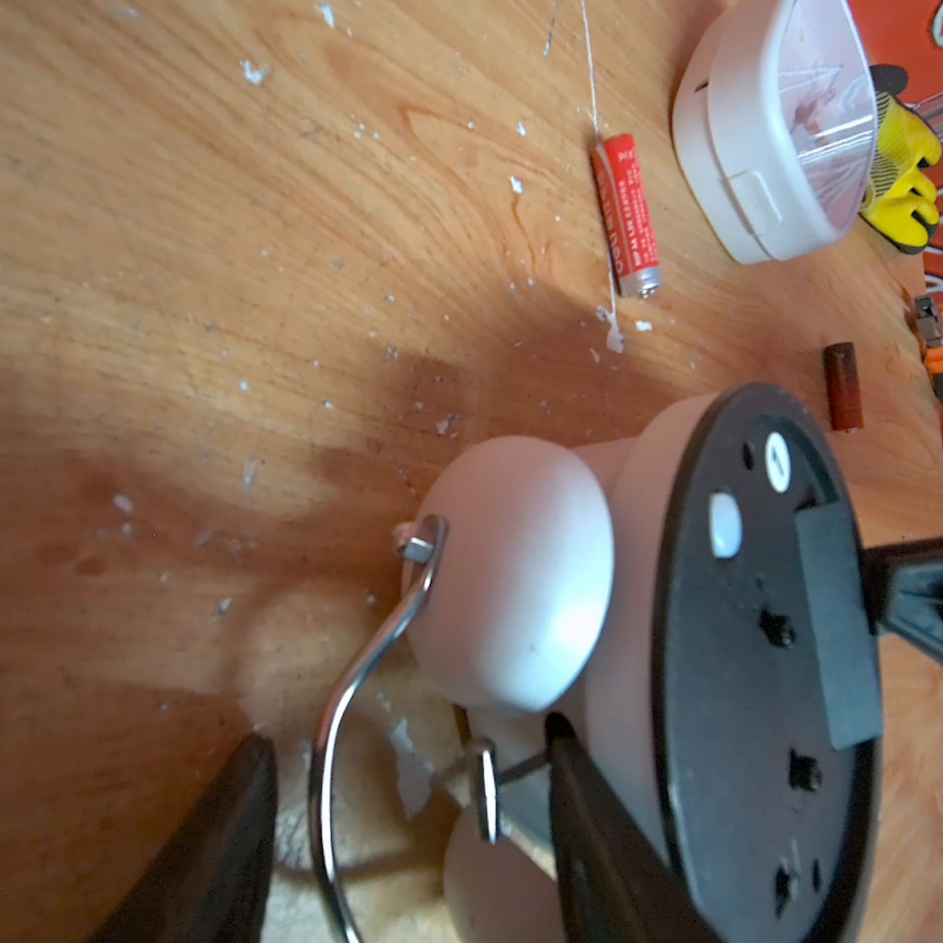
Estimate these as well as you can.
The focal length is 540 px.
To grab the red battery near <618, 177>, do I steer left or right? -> right
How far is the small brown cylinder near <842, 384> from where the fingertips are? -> ~34.0cm
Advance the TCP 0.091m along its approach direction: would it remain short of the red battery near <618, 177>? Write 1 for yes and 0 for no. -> 1
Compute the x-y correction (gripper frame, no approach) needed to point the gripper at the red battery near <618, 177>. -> right: 6.6cm, up: 8.7cm
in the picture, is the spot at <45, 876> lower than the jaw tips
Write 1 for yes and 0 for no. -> 1
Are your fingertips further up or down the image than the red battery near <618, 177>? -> down
